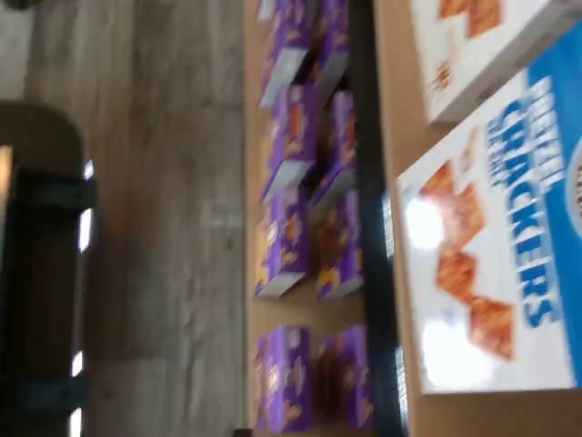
Q: I'd like the distance from the camera to the spot at pixel (509,238).
Options: 429 millimeters | 255 millimeters
A: 255 millimeters
Q: Find the depth of the spot at pixel (152,121).
Options: 760 millimeters | 1130 millimeters | 511 millimeters
A: 1130 millimeters
Q: Which is at a greater distance from the camera, the spot at pixel (315,265) or the spot at pixel (382,16)?
Options: the spot at pixel (382,16) | the spot at pixel (315,265)
A: the spot at pixel (315,265)
Q: How far away does the spot at pixel (347,273) sit from the point where this was shot?
Options: 549 millimeters | 868 millimeters
A: 868 millimeters
Q: Estimate depth: the spot at pixel (0,234).
Options: 331 millimeters | 95 millimeters | 618 millimeters | 177 millimeters
A: 618 millimeters
Q: how far away is the spot at pixel (509,238) from the spot at pixel (382,16)
Options: 134 millimeters | 231 millimeters
A: 231 millimeters
